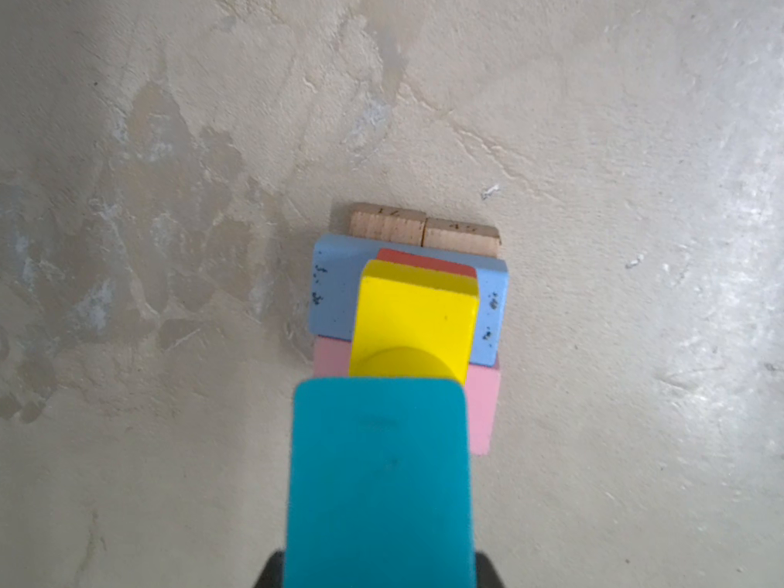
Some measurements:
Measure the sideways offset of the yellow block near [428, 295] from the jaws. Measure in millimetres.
13 millimetres to the right
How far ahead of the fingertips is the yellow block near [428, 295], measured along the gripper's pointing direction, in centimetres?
about 4.8 centimetres
